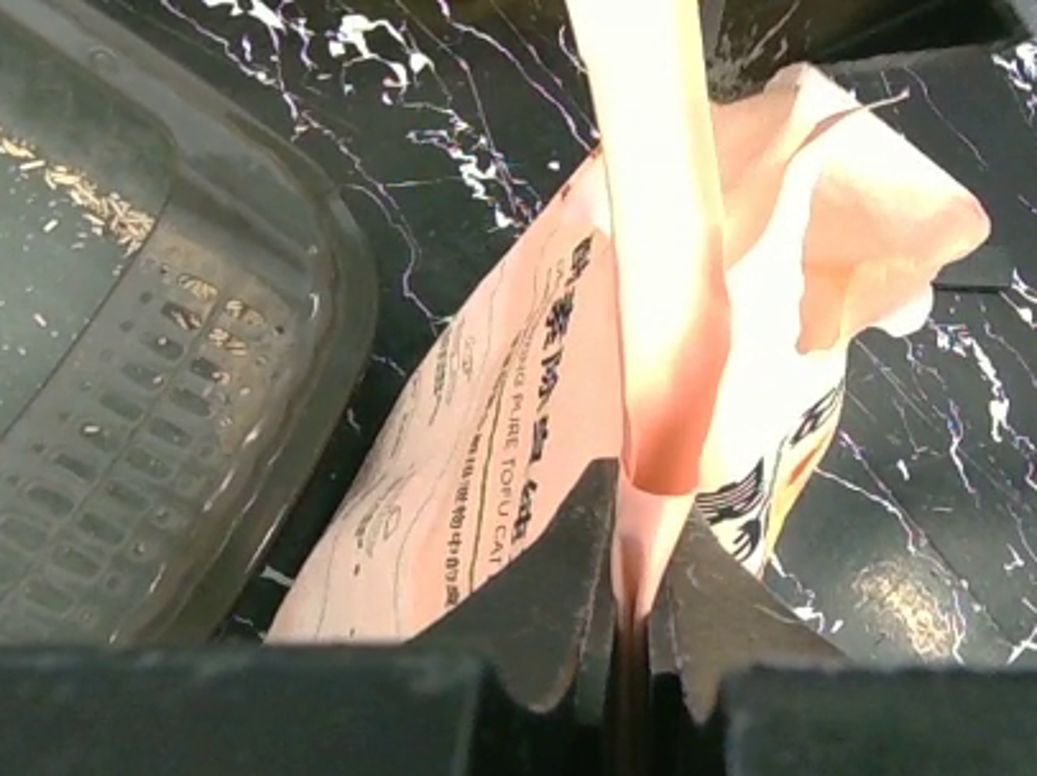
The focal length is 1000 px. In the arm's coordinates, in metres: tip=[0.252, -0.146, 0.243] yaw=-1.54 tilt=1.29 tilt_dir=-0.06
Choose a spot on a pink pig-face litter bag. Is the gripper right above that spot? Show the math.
Pink pig-face litter bag: at (667, 322)
Where the gripper would land: (632, 485)
Error right in the image: about -0.009 m (measured parallel to the ground, though from here the point appears right of the landing spot)
Error up in the image: about 0.007 m
Image right, in the arm's axes = (cos(yaw), sin(yaw)) = (cos(-1.54), sin(-1.54)) = (0.031, -1.000)
Image up, in the arm's axes = (-sin(yaw), cos(yaw)) = (1.000, 0.031)
Move = error right * image right + error up * image up = -0.009 * (0.031, -1.000) + 0.007 * (1.000, 0.031) = (0.007, 0.009) m
Target = tip + move = (0.252, -0.146) + (0.007, 0.009) = (0.259, -0.137) m
Distance to move = sqrt(0.007^2 + 0.009^2) = 0.011 m
Lined up (within 0.02 m)? 0.011 < 0.02, so yes
